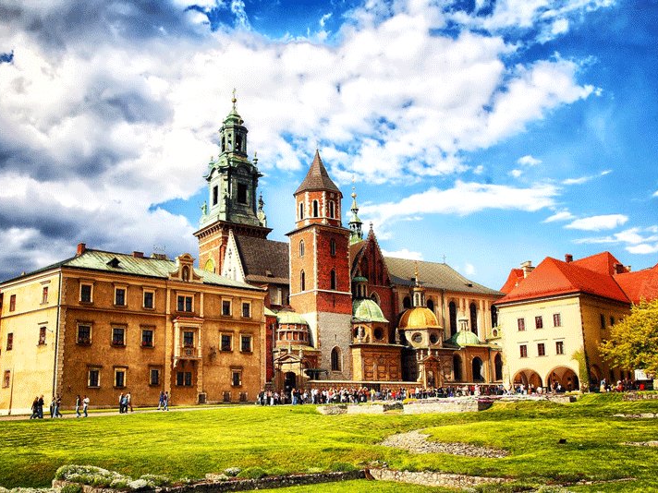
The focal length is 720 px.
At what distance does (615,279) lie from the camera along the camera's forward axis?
78718 mm

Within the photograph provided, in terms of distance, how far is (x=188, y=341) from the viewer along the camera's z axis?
186 feet

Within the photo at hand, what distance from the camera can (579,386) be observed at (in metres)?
62.3

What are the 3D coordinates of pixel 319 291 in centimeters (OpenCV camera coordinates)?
(-108, 500, 7995)

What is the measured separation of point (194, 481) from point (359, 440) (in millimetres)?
10104

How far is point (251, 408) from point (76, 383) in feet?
44.8

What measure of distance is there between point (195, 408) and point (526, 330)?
33377mm

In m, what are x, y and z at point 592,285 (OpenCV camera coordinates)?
(25.69, 3.83, 69.65)

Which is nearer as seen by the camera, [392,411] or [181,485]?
[181,485]

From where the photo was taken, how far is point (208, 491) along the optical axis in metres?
20.7

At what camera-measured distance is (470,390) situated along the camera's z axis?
7874 cm

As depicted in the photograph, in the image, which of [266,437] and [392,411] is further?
[392,411]

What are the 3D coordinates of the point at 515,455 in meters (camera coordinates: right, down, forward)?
(6.14, 6.90, 23.59)

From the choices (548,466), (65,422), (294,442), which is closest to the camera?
(548,466)

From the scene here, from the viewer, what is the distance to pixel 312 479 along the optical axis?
2199cm

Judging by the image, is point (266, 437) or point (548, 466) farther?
point (266, 437)

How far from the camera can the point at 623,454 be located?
21.2 metres

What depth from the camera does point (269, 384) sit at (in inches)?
2623

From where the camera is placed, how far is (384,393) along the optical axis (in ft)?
234

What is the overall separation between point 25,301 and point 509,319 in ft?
141

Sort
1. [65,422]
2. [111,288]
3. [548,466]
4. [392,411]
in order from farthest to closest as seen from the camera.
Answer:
[111,288] → [392,411] → [65,422] → [548,466]

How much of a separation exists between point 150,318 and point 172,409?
918 centimetres

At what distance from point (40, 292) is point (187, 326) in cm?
1112
